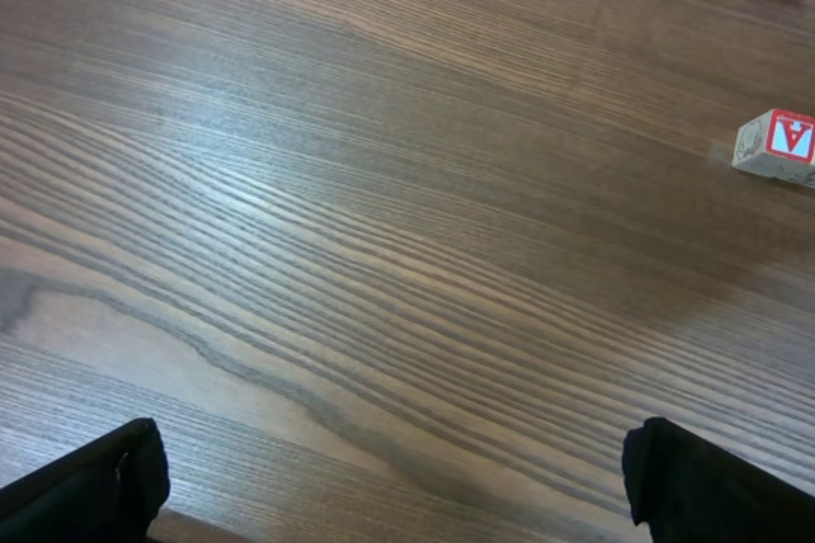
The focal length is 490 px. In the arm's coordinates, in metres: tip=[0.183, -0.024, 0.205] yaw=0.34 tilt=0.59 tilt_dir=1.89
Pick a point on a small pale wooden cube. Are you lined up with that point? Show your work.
Small pale wooden cube: at (779, 136)
Going straight down, the gripper lands at: (397, 371)
Gap right in the image ~ 0.237 m
Gap up in the image ~ 0.146 m
Image right, in the arm's axes = (cos(yaw), sin(yaw)) = (cos(0.34), sin(0.34)) = (0.943, 0.333)
Image up, in the arm's axes = (-sin(yaw), cos(yaw)) = (-0.333, 0.943)
Move = gap right * image right + gap up * image up = 0.237 * (0.943, 0.333) + 0.146 * (-0.333, 0.943) = (0.175, 0.217) m
Target = tip + move = (0.183, -0.024) + (0.175, 0.217) = (0.358, 0.193) m
Length of the move = sqrt(0.175**2 + 0.217**2) = 0.279 m
Lined up (within 0.02 m)? 0.279 >= 0.02, so no
